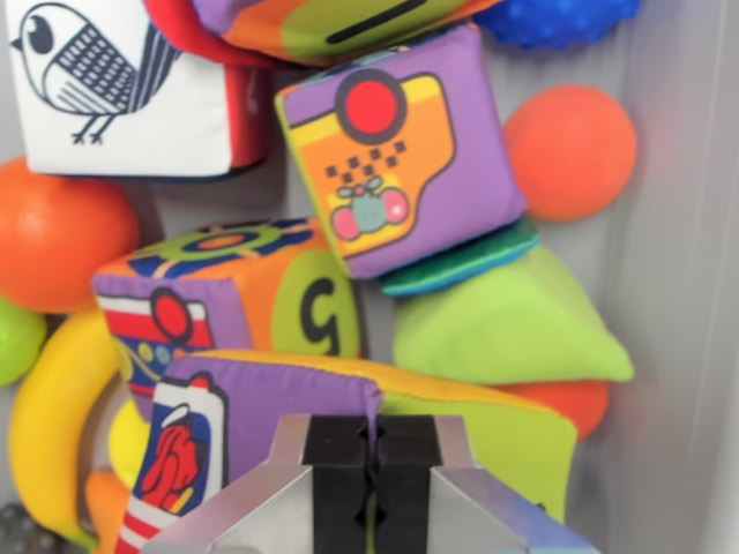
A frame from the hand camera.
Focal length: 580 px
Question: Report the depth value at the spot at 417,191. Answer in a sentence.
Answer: The distance between the lens and the spot at 417,191 is 22.0 centimetres.

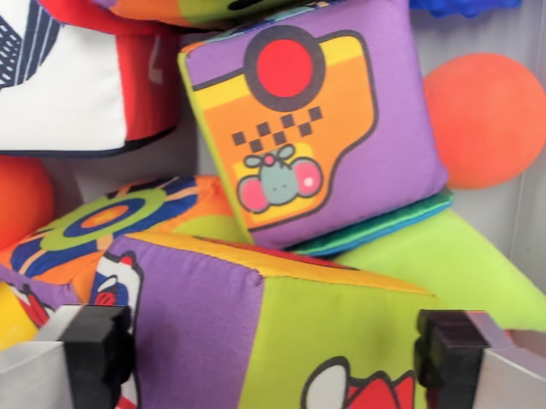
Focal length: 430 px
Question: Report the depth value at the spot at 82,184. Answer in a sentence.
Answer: The distance between the lens and the spot at 82,184 is 23.5 centimetres.

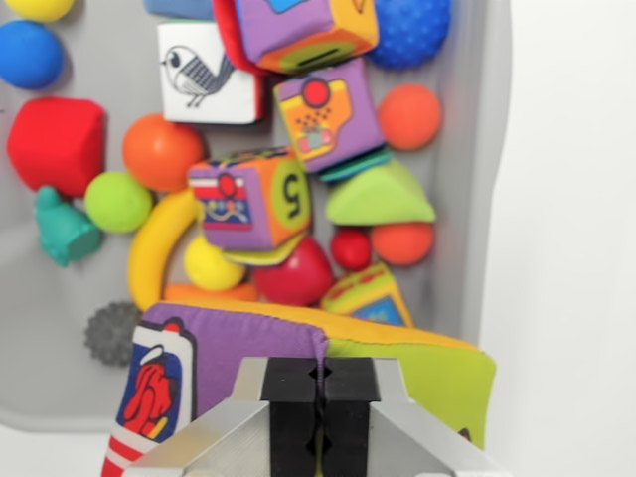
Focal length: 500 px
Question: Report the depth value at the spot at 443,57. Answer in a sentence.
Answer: The distance between the lens and the spot at 443,57 is 47.5 centimetres.

